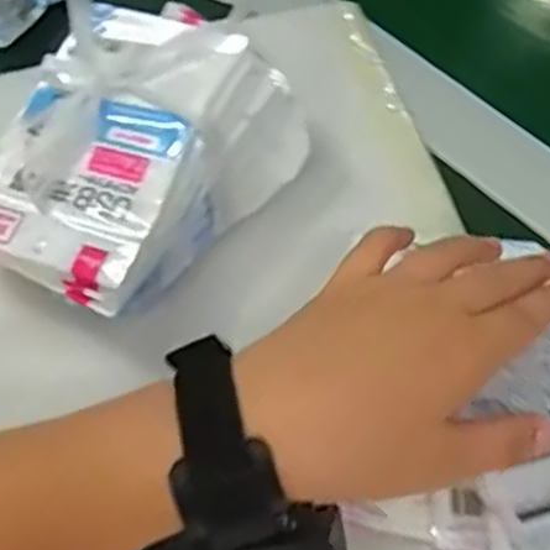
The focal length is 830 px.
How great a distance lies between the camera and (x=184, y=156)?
39.5 centimetres

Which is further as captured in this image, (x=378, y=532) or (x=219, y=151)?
(x=219, y=151)

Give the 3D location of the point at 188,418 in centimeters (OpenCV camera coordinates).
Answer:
(-2.9, 4.8, 28.8)

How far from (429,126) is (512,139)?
6.7 cm

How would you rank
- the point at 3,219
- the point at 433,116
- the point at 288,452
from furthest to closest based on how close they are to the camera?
1. the point at 433,116
2. the point at 3,219
3. the point at 288,452

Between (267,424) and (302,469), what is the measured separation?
0.77 inches

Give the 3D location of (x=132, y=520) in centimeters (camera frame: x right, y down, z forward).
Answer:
(-5.0, 8.6, 30.3)

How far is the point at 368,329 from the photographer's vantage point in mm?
306

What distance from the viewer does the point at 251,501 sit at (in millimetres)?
289

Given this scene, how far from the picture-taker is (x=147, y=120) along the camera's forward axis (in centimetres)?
40.8

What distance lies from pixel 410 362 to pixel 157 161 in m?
0.17

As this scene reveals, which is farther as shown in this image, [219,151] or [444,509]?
[219,151]

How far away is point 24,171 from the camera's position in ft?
1.35

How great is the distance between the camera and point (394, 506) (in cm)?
35.2

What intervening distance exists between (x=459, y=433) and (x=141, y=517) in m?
0.12

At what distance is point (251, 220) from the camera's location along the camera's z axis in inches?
17.49

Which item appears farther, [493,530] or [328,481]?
[493,530]

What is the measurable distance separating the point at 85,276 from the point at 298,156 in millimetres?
138

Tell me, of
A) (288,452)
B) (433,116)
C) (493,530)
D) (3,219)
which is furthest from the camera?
(433,116)

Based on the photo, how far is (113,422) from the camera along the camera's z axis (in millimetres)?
305

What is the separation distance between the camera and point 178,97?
0.41 meters

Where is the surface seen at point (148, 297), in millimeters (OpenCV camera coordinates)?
(-64, 11, 424)

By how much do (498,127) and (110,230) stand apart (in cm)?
37.2
